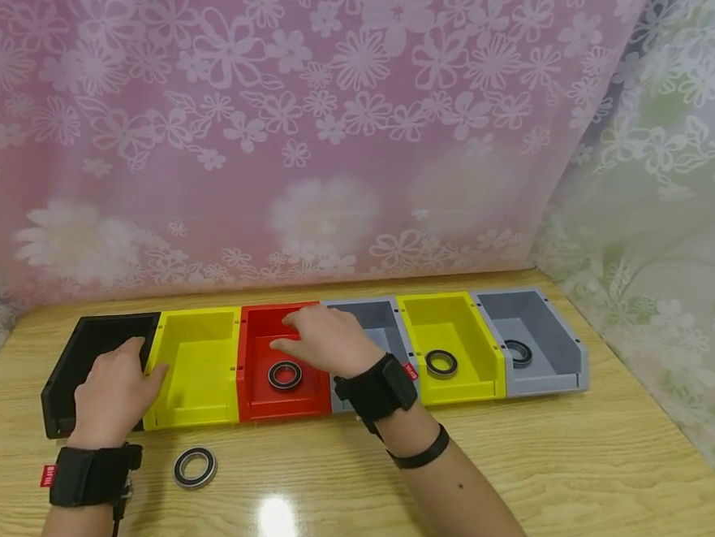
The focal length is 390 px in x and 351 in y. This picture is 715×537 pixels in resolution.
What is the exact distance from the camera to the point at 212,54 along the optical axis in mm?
431

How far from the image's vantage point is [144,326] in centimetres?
55.6

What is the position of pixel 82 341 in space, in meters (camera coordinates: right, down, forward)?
(-0.392, 0.116, 0.528)

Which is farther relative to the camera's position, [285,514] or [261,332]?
[261,332]

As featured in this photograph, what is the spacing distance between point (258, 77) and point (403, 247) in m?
0.371

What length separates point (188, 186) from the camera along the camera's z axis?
0.539 m

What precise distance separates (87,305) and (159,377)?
0.357 meters

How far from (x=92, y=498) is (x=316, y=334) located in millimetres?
264

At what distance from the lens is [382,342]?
0.662 m

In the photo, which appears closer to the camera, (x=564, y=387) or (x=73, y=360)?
(x=73, y=360)

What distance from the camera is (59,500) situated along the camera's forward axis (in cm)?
33.4

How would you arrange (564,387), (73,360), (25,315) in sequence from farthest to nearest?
(25,315)
(564,387)
(73,360)

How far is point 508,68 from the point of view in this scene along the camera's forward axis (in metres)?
0.479

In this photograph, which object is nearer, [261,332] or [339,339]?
[339,339]

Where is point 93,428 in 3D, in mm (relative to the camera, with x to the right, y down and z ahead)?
(-260, 174, 365)

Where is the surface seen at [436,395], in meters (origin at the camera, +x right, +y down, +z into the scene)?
(0.108, 0.193, 0.546)

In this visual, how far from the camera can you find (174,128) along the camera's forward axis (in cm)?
48.0

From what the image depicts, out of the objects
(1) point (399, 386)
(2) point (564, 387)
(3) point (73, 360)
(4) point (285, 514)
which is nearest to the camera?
(1) point (399, 386)

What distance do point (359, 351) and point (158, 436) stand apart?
0.326 m

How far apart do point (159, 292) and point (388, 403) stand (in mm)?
504

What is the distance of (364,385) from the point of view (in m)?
0.390

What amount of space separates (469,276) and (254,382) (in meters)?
0.479

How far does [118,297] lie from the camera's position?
690mm
